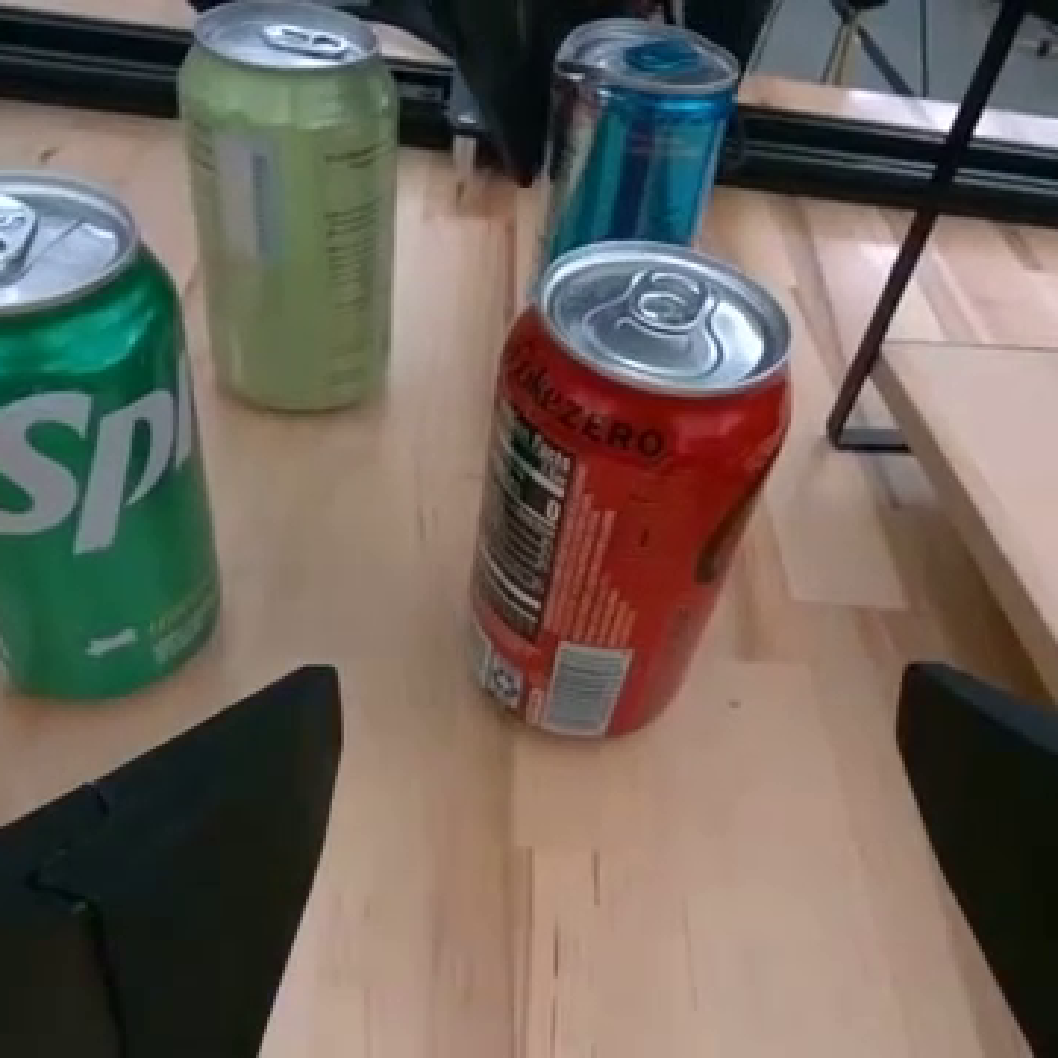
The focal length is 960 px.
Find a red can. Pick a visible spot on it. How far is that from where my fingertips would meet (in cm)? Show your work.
Where the fingertips would meet: at (637, 698), depth ≈ 10.9 cm
Red can: at (645, 398), depth ≈ 18.5 cm
Ahead = object depth − fingertip depth = 18.5 − 10.9 = 7.6 cm
Right of the fingertips ≈ 0.9 cm
Down from the fingertips ≈ -4.5 cm
Total distance = √(ahead² + right² + down²) = √(7.6² + 0.9² + (-4.5)²) = 8.9 cm
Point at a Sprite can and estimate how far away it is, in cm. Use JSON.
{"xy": [4, 327], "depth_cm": 17.6}
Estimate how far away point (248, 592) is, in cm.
28.8
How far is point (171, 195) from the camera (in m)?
0.441
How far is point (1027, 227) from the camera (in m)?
0.546
